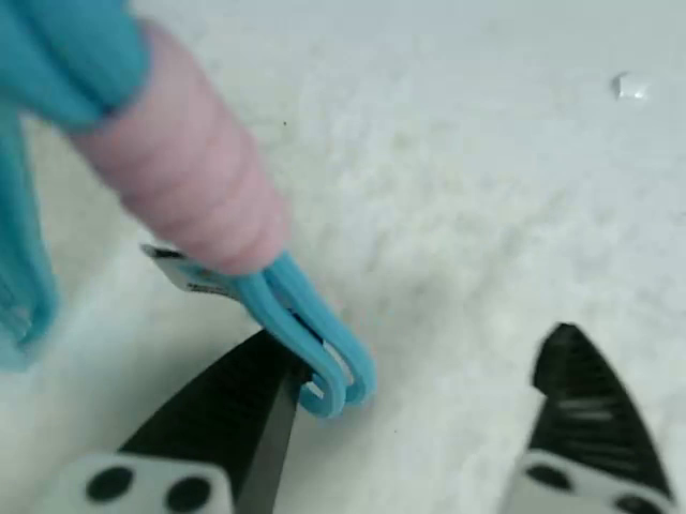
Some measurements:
Q1. For this image, determine the depth of the spot at pixel (127,467).
[A] 11.5 centimeters
[B] 7.7 centimeters
A1. [B]

Q2. Out of the spot at pixel (523,19) and the spot at pixel (458,178), which one is the farther away?
[A] the spot at pixel (523,19)
[B] the spot at pixel (458,178)
A2. [A]

Q3. Between the spot at pixel (190,447) and the spot at pixel (53,164), which is further from where the shot was taken?
[A] the spot at pixel (53,164)
[B] the spot at pixel (190,447)
A3. [A]

Q4. what depth is the spot at pixel (284,372) at
[A] 20.5 centimeters
[B] 10.9 centimeters
A4. [B]

Q5. From the camera, how far is the spot at pixel (623,160)?
[A] 36.7 centimeters
[B] 22.0 centimeters
[C] 61.2 centimeters
A5. [B]

Q6. Based on this photo, what's the distance between the spot at pixel (623,160) and the spot at pixel (53,164)?
[A] 12.4 centimeters
[B] 25.6 centimeters
A6. [B]

Q7. Please determine how far apart the spot at pixel (458,178) and the spot at pixel (190,447) are.
[A] 16.5 centimeters
[B] 10.0 centimeters
A7. [A]

